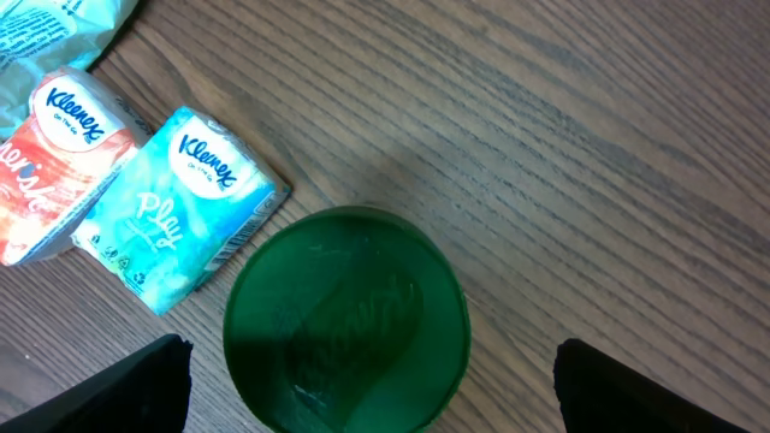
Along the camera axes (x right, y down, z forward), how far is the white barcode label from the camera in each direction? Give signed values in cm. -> (-4.8, -0.5, 16.9)
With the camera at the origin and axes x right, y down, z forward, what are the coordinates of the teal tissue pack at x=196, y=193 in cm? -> (-7.6, -0.9, 15.9)
